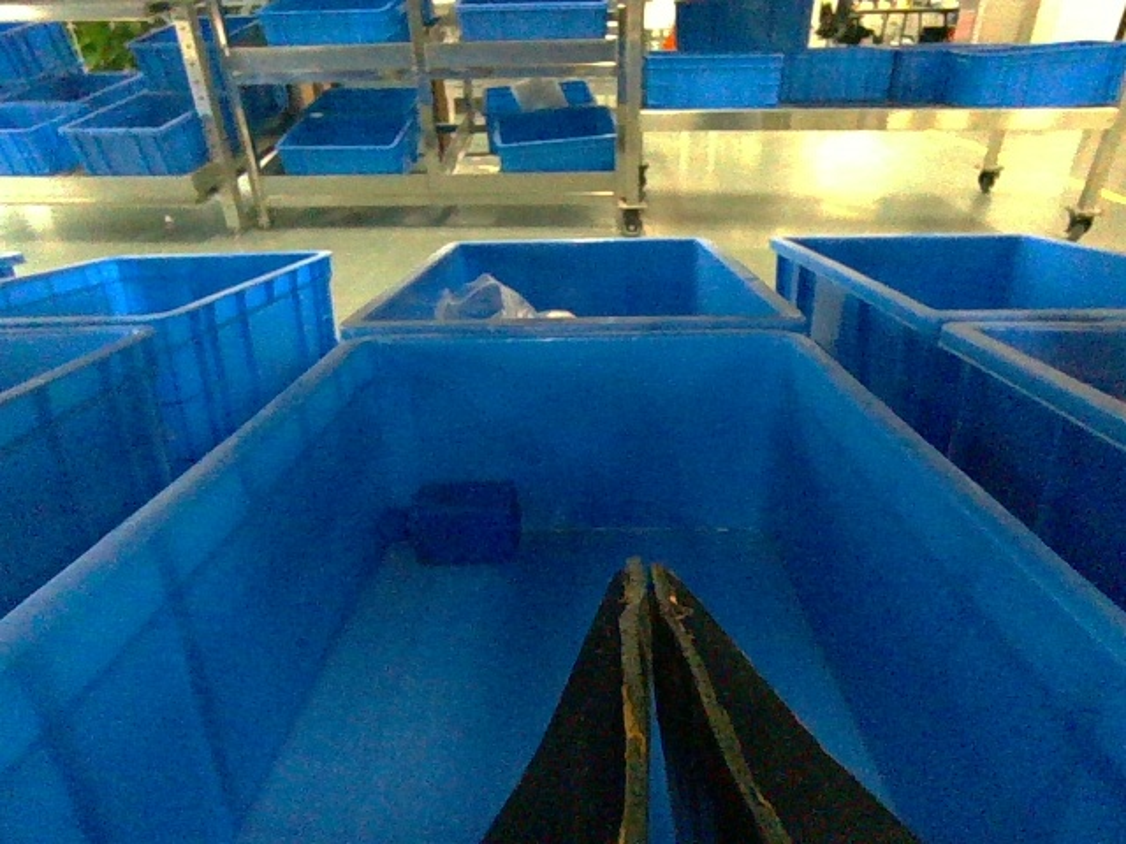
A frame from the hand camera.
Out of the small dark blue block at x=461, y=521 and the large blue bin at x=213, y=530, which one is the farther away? The small dark blue block is further.
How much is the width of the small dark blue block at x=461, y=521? About 76 mm.
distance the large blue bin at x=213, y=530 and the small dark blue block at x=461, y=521 Around 216 mm, point to point.
